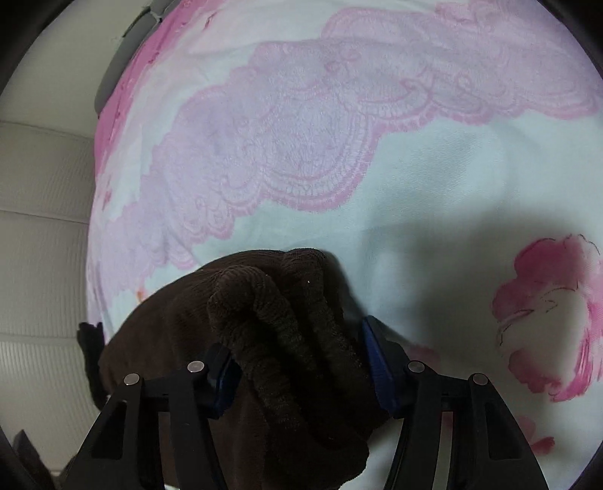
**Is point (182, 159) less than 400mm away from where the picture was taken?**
yes

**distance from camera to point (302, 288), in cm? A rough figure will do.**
9cm

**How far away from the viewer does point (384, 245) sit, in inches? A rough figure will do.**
3in

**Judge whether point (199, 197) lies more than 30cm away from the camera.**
no

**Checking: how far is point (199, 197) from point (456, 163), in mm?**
144mm

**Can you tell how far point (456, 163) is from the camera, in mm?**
66mm

